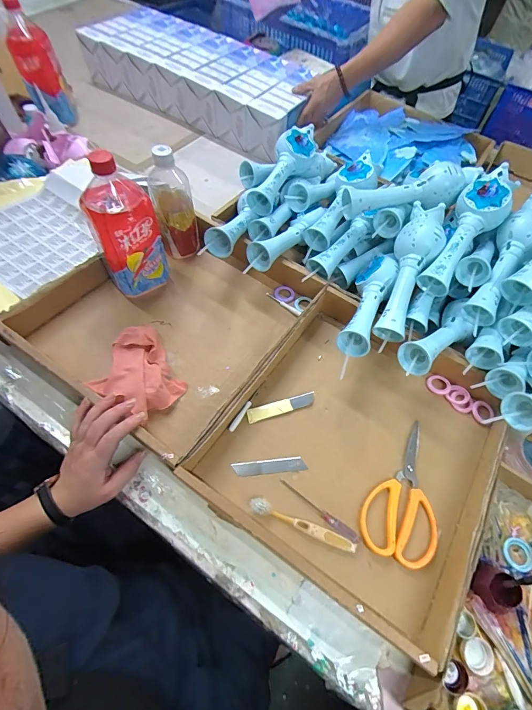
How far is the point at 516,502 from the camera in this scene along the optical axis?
0.457 m

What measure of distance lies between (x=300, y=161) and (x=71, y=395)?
1.911ft

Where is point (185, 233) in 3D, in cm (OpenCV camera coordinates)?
(-14.2, -21.6, 62.7)

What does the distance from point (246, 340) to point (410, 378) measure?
0.918ft

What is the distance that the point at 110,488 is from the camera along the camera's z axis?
433 millimetres

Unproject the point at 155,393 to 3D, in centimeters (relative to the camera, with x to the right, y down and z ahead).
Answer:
(-15.0, 5.2, 48.6)

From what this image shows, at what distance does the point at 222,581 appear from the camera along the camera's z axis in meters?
0.412

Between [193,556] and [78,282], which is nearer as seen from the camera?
[193,556]

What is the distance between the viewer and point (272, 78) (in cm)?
83.2

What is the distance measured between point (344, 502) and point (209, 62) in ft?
3.358

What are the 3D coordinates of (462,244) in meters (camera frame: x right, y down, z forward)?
(0.308, -0.172, 0.518)

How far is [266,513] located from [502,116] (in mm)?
2257

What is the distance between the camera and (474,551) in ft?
1.274

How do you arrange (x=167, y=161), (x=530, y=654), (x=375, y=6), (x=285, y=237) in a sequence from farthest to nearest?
(x=375, y=6), (x=285, y=237), (x=167, y=161), (x=530, y=654)

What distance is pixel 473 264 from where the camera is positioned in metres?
0.522

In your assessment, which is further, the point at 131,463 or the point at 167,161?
the point at 167,161

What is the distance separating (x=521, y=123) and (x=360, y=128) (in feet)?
4.826

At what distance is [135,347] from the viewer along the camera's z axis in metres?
0.532

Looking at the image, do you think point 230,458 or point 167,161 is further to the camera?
point 167,161

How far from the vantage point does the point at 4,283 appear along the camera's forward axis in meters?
0.554

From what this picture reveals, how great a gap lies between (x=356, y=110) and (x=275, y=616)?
3.663 ft

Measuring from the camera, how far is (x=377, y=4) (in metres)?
0.915

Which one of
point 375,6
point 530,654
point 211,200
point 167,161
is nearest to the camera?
point 530,654
